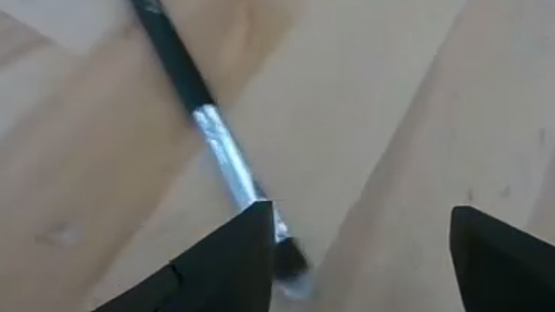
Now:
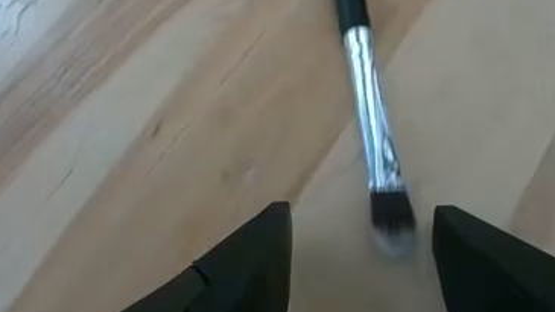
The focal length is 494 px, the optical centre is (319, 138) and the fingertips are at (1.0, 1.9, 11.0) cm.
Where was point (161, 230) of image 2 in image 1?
out of view
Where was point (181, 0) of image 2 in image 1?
[8, 56]
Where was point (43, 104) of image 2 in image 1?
out of view
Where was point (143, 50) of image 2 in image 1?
out of view
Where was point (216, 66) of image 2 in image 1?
[42, 125]
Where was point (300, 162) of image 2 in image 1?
[120, 225]
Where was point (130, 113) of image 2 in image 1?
out of view
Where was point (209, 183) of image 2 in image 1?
[21, 246]
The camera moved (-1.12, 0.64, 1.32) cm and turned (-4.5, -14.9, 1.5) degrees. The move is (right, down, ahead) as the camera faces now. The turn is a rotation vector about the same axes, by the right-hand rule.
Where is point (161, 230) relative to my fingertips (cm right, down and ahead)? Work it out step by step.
Match in image 1: out of view, so can't triangulate
Depth by eye ≈ 11.9 cm
Right of the camera = (x - centre x) · depth / focal length = (161 - 319) · 11.9 / 494 = -3.8 cm
Down from the camera = (y - centre y) · depth / focal length = (230 - 138) · 11.9 / 494 = 2.2 cm
From the fingertips = (right, down, depth) - fingertips = (-3.8, 2.2, 11.9) - (1.0, 1.9, 11.0) = (-4.8, 0.3, 0.9) cm
Between the fingers? maybe
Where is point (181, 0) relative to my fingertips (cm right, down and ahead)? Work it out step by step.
Match in image 1: (8, 56)
Lens distortion: small
Corrected for the turn = (8, 56) rotated by (4.5, 14.9, -1.5) degrees = (160, 33)
Disparity in y = 33 - 0 = 33 px
Pixels from centre = 33 - 138 = -105 px
Depth = (focal length · move down - pixels from centre · move ahead) / disparity = (494 · 0.64 - (-105) · 1.32) / 33 = (316.16 - (-138.6)) / 33 = 454.76 / 33 = 13.8 cm
Right of the camera = (x - centre x) · depth / focal length = (181 - 319) · 13.8 / 494 = -3.9 cm
Down from the camera = (y - centre y) · depth / focal length = (0 - 138) · 13.8 / 494 = -3.9 cm
From the fingertips = (right, down, depth) - fingertips = (-3.9, -3.9, 13.8) - (1.0, 1.9, 11.0) = (-4.9, -5.8, 2.8) cm
Between the fingers? no
